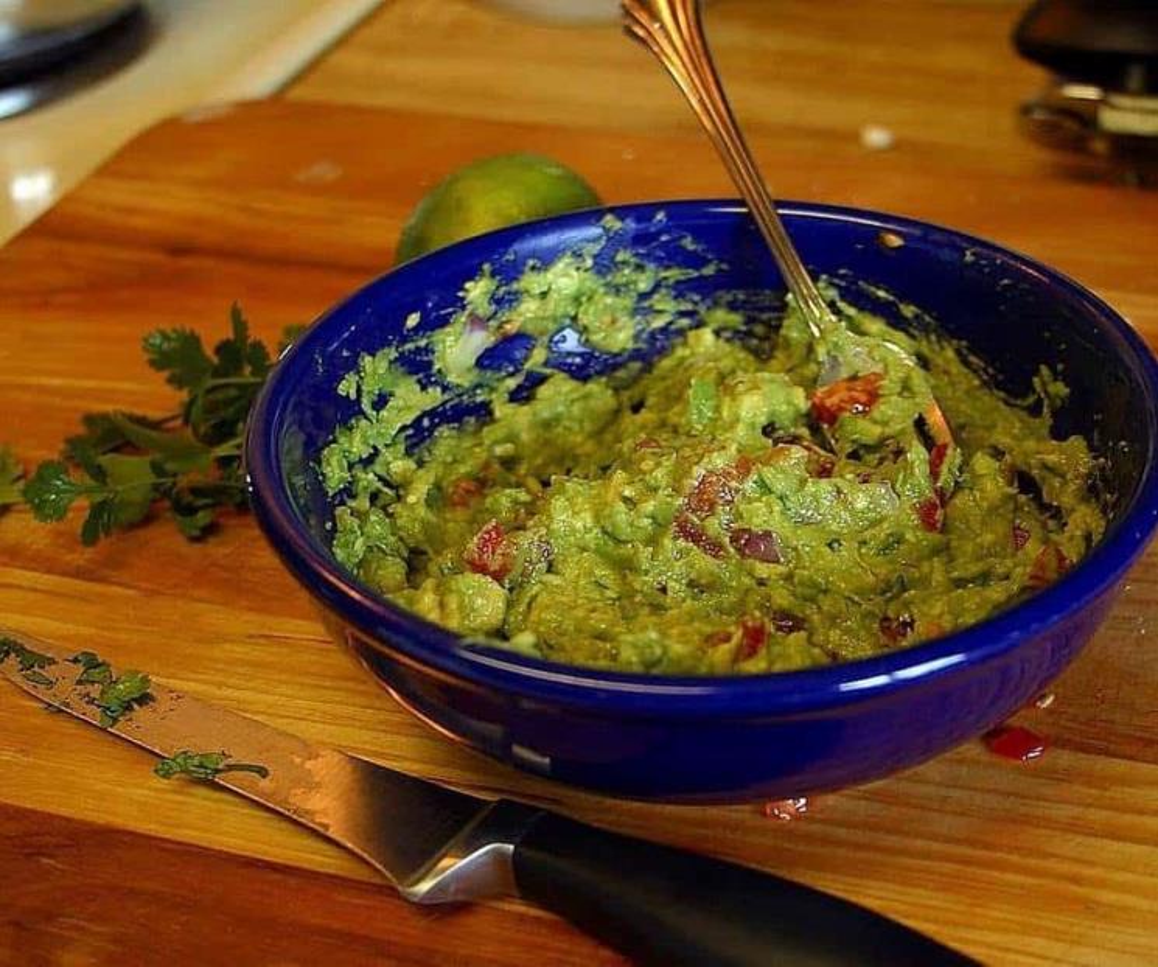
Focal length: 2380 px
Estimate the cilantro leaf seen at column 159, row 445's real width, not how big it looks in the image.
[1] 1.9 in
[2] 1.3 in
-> 1
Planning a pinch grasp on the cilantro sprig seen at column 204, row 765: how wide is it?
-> 0.2 in
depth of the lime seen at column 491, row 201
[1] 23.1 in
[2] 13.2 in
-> 1
